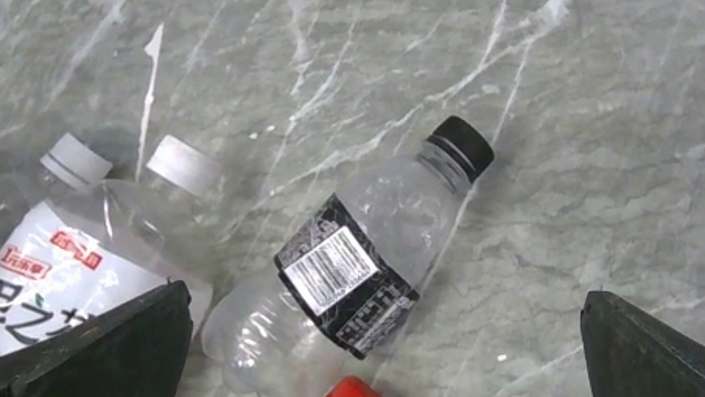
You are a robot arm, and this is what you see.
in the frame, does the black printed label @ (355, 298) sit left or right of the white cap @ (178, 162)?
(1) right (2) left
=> (1) right
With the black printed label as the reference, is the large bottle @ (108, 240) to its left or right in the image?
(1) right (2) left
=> (2) left
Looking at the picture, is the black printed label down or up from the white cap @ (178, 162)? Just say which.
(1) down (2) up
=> (1) down
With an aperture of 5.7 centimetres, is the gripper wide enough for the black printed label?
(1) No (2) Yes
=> (2) Yes
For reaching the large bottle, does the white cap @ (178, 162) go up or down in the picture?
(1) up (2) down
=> (2) down
